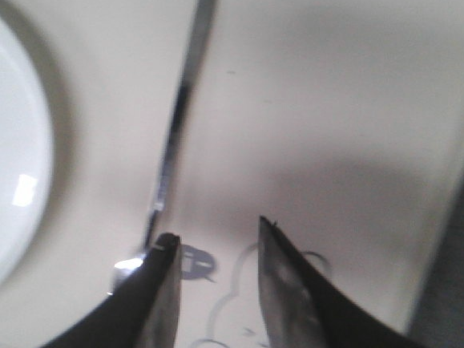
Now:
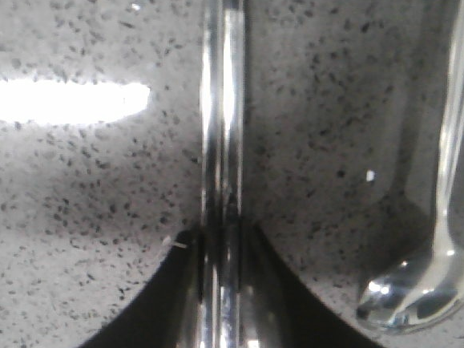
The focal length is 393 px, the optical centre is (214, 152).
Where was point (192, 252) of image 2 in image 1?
on the gripper
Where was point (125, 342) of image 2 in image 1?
on the gripper
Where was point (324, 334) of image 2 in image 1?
on the gripper
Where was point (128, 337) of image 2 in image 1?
on the gripper
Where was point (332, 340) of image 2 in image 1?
on the gripper
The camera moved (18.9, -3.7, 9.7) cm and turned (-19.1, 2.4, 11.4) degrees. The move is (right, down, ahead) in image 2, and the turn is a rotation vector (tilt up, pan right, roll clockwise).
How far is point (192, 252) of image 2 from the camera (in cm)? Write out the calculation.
Match in image 1: it moves with the camera, so can't triangulate
Depth ≈ 10.8 cm
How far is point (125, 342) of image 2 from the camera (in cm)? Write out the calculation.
Match in image 1: it moves with the camera, so can't triangulate
Depth ≈ 6.4 cm
